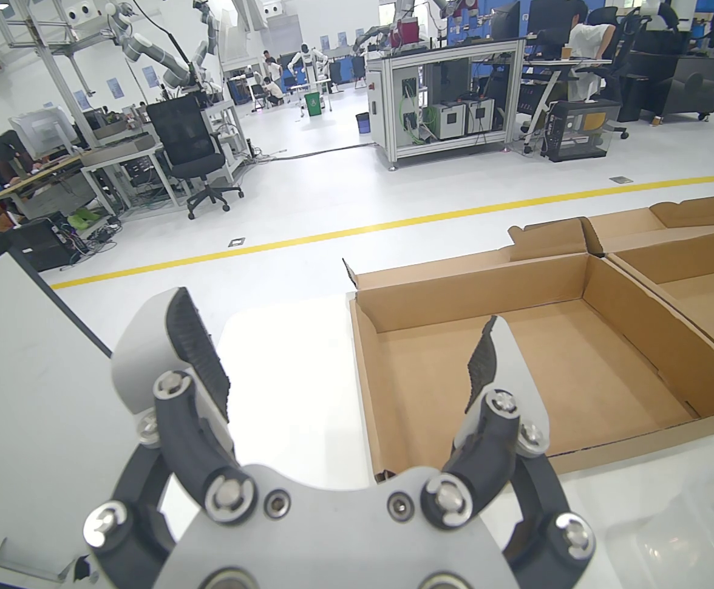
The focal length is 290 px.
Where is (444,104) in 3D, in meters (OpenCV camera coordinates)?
(0.833, -1.820, 2.810)

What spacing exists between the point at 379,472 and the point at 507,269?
0.989 ft

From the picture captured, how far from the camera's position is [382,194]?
2556 millimetres

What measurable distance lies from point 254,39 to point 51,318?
696.9 centimetres

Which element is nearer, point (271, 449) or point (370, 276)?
point (271, 449)

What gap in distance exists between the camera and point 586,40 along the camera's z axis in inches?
92.95

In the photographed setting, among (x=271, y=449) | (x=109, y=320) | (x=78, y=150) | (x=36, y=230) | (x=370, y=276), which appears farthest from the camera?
(x=78, y=150)

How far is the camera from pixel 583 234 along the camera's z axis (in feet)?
1.303

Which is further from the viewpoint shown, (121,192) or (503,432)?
(121,192)

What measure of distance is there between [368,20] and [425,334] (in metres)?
6.835

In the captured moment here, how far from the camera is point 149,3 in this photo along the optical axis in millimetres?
3142

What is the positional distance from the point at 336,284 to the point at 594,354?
1426mm

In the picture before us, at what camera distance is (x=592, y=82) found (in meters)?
2.640

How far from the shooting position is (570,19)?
6.951 feet

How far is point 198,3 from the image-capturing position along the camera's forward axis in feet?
10.340

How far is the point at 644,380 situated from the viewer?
301 mm

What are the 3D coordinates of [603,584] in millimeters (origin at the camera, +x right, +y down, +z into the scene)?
(179, 208, 185)

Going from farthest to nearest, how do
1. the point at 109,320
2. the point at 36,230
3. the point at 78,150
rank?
the point at 78,150, the point at 36,230, the point at 109,320

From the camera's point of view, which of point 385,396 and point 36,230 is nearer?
point 385,396

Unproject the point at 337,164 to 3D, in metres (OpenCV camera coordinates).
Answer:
(-0.216, -1.471, 3.289)

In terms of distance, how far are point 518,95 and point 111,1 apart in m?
4.001

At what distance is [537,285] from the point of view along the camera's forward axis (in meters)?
0.397

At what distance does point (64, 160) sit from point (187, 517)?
4068 mm
